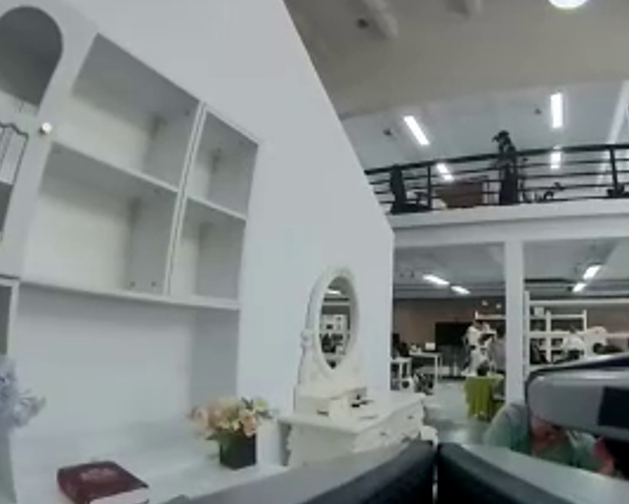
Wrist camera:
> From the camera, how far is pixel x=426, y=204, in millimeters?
5139 millimeters.
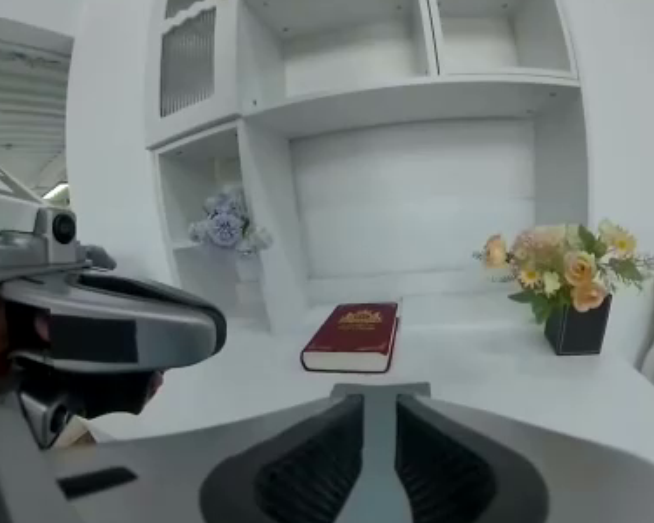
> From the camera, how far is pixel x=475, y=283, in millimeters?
686 millimeters.
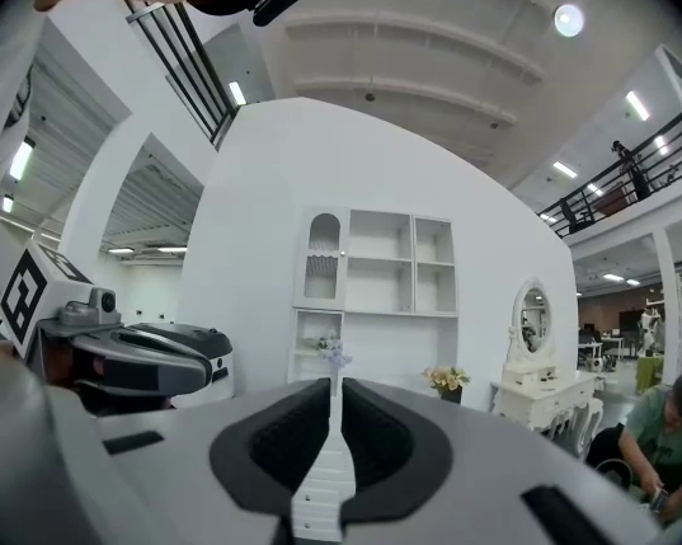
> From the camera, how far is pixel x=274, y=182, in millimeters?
1568 millimeters.
